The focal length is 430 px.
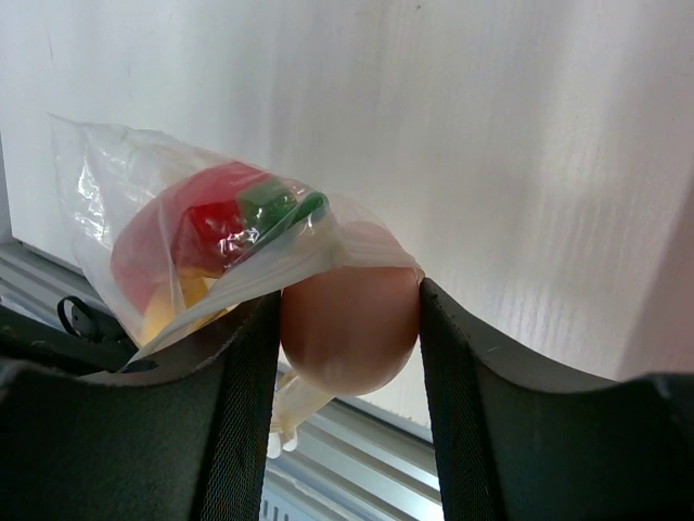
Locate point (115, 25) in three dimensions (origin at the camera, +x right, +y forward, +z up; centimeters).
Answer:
(-20.5, 37.6, 20.1)

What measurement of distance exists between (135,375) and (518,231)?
19.9 cm

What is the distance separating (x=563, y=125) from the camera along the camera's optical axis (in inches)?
7.99

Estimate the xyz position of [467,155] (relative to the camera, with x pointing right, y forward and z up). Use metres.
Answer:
(0.068, 0.229, 0.052)

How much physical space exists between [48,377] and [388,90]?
0.789ft

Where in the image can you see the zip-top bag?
[119,185]

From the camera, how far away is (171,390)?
0.063 m

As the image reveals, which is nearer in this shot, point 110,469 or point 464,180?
point 110,469

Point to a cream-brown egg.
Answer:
(349,337)

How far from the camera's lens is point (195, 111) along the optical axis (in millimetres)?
337

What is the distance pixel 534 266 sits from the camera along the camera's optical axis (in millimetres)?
218

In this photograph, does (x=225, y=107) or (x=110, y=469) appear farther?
(x=225, y=107)

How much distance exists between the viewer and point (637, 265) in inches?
7.63

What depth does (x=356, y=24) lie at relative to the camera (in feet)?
0.831

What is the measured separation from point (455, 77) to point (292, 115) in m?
0.114

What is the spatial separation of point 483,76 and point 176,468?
8.81 inches

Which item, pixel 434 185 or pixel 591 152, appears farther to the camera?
pixel 434 185

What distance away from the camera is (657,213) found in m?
0.187

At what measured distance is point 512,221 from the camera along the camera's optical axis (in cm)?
22.1
